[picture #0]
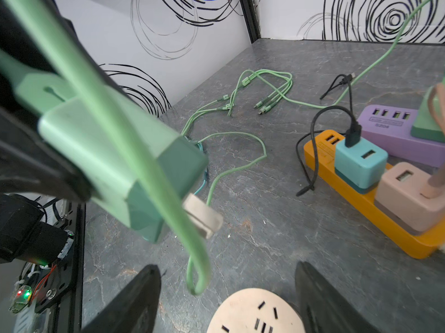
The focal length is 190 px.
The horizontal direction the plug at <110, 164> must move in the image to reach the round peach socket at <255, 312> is right.
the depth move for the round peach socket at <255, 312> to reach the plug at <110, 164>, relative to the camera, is closer
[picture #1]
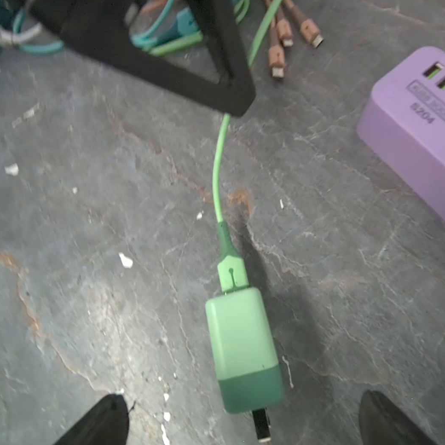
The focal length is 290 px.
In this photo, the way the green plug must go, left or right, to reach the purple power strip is right.
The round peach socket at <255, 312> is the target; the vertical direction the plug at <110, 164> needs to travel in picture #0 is down.
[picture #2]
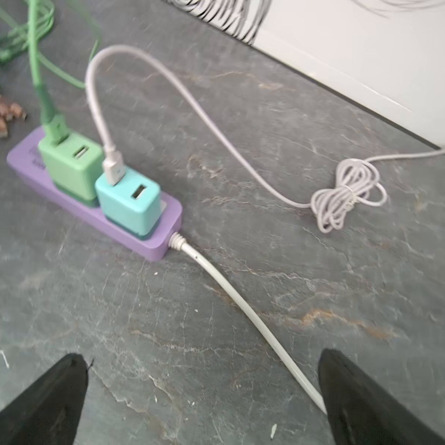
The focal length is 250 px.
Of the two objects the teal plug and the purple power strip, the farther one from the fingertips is the purple power strip.
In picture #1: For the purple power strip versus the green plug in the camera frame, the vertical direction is up.
